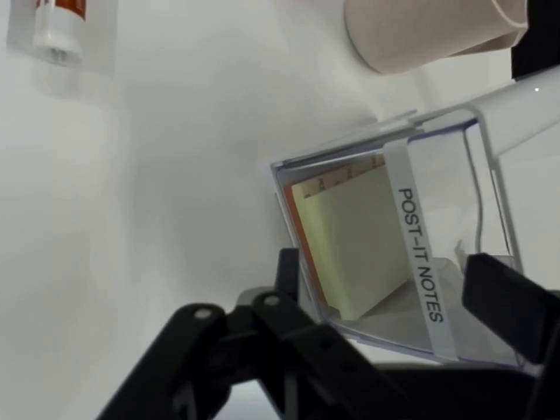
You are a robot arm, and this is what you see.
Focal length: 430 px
Can you tell how far the beige cup at (427,35) is from the camera? Answer: About 10.5 in.
Calculate the distance from the beige cup at (427,35) to point (219,119). Answer: It comes to 5.6 in.
Estimate the distance between the camera and point (362,221). Answer: It's 8.4 in away.
Which sits closer to the camera, point (478,24) or point (90,279), in this frame? Answer: Point (90,279), it seems.
Say whether point (219,119) sits closer to the lens than point (54,89) does. Answer yes or no. Answer: No.
